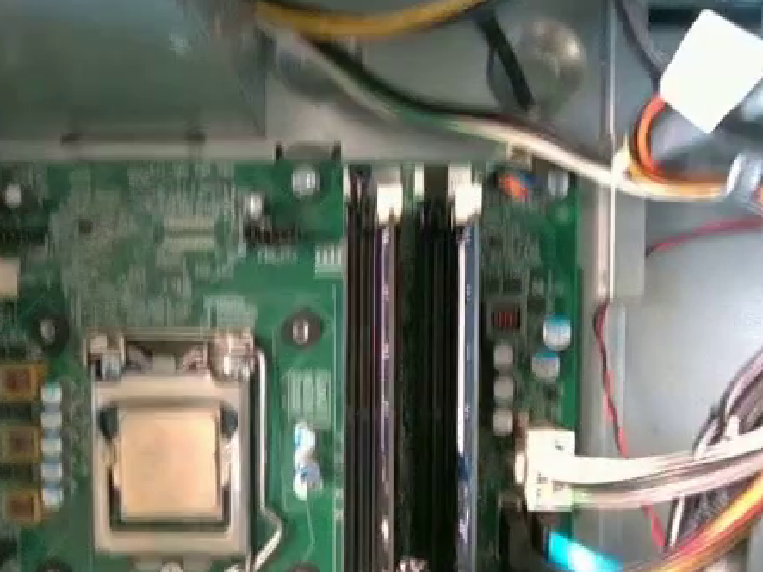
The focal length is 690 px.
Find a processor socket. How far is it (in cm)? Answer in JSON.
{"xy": [169, 464], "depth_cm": 19.8}
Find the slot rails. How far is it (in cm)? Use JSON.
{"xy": [415, 379], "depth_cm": 19.5}
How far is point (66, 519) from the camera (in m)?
0.204
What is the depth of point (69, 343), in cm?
20.2
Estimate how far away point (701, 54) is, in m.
0.124
